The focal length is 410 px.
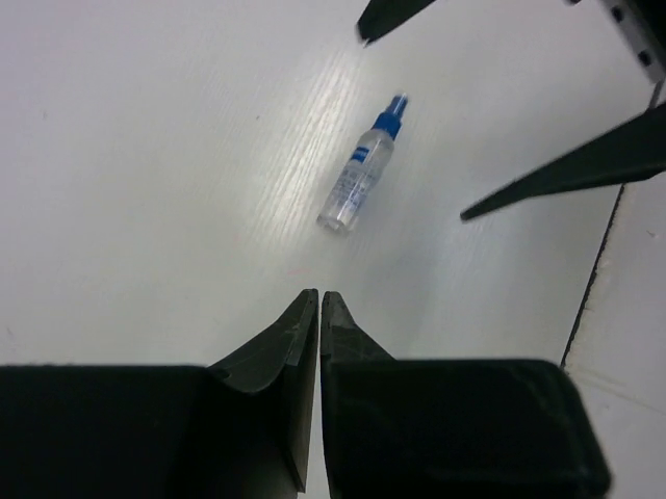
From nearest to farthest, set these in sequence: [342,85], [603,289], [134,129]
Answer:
[134,129]
[342,85]
[603,289]

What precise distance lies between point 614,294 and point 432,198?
0.682 ft

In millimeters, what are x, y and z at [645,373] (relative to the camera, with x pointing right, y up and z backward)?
(307, -118, -397)

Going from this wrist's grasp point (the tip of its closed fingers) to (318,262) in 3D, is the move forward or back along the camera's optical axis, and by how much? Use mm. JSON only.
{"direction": "forward", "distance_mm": 210}

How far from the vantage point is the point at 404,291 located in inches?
14.54

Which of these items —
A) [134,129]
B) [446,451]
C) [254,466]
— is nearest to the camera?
[446,451]

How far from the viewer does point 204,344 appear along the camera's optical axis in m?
0.343

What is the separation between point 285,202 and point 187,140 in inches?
3.86

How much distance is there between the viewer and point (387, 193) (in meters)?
0.370

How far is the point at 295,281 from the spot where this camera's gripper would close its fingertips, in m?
0.208

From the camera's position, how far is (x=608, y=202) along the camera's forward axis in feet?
1.315

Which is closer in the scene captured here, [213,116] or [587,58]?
[213,116]

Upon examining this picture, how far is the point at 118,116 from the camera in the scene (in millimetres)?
339

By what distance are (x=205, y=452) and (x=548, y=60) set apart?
473 mm

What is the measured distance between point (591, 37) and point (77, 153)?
19.50 inches

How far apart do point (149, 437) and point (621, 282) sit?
472mm

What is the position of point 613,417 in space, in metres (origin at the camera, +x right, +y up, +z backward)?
(0.270, -0.158, -0.391)

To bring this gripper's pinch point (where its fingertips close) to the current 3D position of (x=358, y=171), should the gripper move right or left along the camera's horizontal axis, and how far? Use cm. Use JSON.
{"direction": "right", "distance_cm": 2.5}

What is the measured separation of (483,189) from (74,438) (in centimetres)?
39.3

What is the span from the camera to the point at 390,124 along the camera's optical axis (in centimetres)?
35.2

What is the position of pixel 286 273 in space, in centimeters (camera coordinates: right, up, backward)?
(-4.3, -1.6, -35.5)

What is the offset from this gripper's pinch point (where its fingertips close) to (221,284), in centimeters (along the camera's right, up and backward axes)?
(-9.2, -0.9, -19.7)

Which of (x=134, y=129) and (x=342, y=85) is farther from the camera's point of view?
(x=342, y=85)

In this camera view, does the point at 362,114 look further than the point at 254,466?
Yes

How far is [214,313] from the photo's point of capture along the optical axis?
1.133ft

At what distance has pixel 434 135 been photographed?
0.378m

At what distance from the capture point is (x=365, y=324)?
363mm
